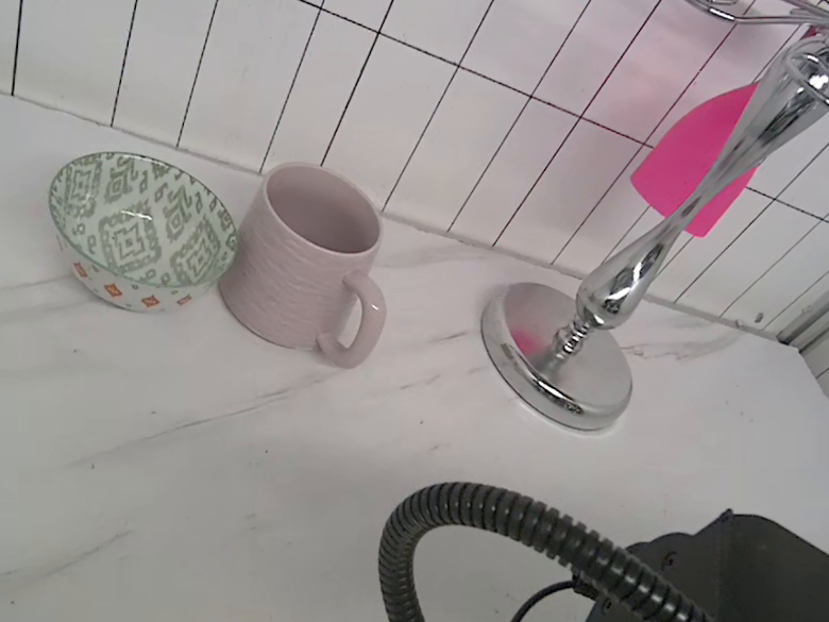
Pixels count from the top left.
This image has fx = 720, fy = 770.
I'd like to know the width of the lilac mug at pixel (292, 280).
9.1 cm

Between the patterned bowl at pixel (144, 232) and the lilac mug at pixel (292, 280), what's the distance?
10.6 cm

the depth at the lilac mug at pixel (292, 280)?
46.8 cm

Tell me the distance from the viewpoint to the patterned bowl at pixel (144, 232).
48.0 cm

